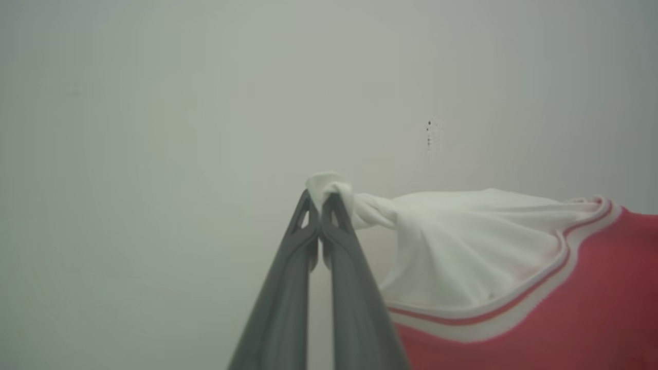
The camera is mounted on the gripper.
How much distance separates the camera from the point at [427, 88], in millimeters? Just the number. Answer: 512
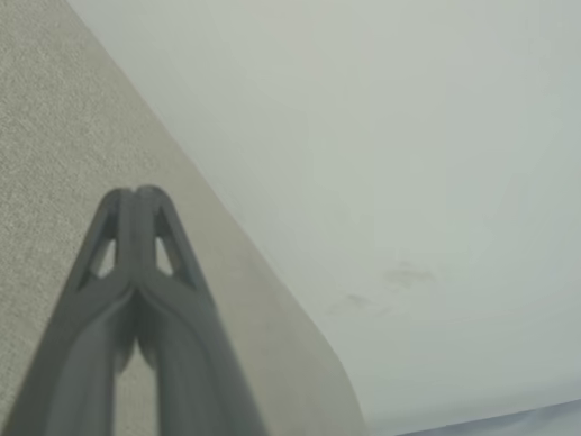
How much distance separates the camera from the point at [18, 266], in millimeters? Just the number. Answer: 225
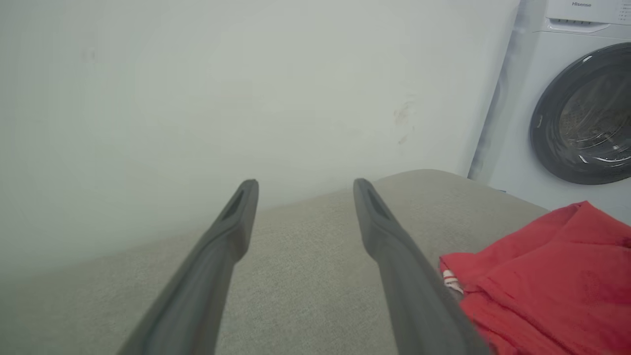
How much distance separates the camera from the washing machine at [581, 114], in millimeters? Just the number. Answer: 776
